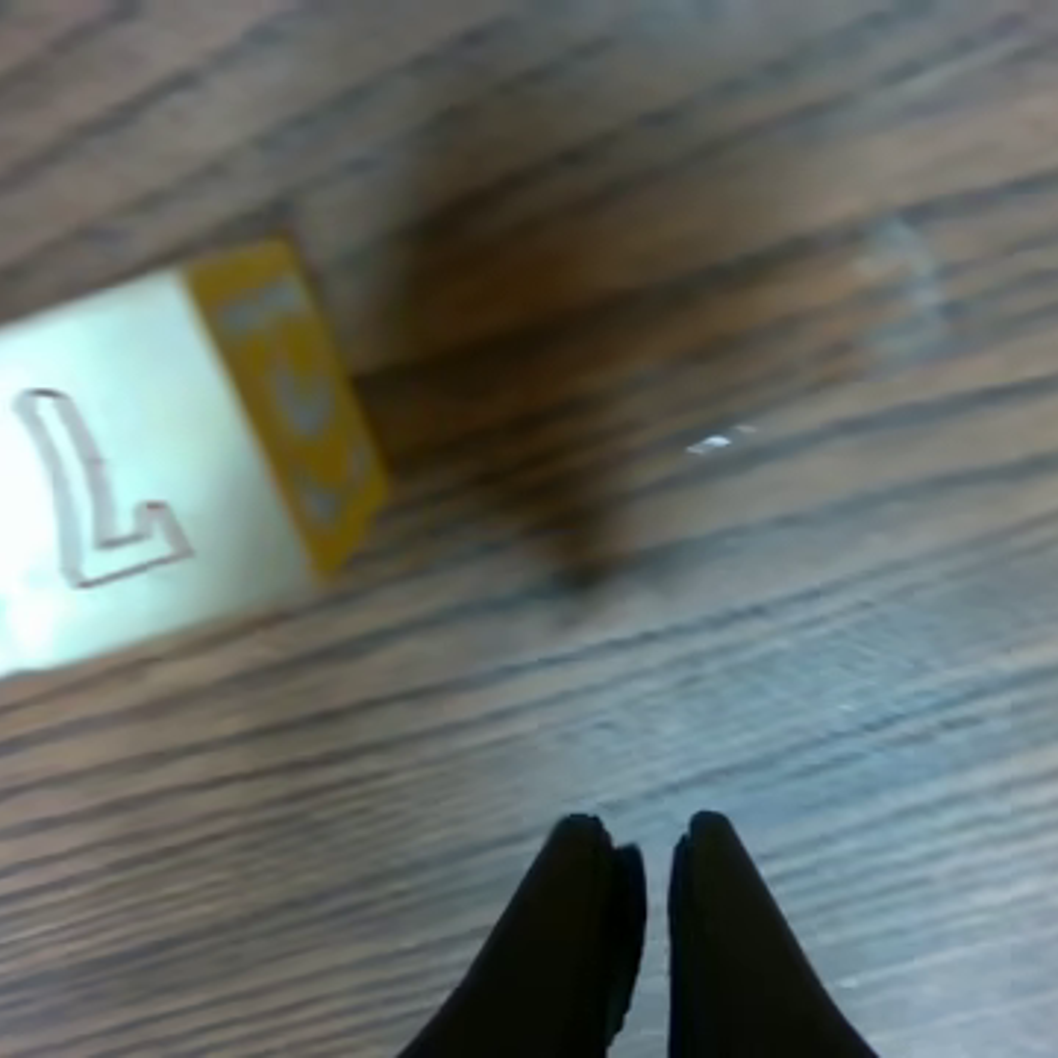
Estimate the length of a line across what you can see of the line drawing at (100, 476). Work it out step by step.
Physical size ≈ 1.4 cm
Edge pixels: (81, 413), (131, 573)
Size in the image = √((131 - 81)² + (573 - 413)²) = 168 px
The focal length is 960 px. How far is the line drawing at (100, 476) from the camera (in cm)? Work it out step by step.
Distance from the camera = focal length · physical size / size in the image = 960 · 1.4 / 168 = 8.0 cm
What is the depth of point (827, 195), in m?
0.101
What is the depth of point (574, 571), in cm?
11.7
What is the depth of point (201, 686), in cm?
12.2
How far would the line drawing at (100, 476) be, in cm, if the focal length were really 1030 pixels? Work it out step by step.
Distance from the camera = focal length · physical size / size in the image = 1030 · 1.4 / 168 = 8.6 cm
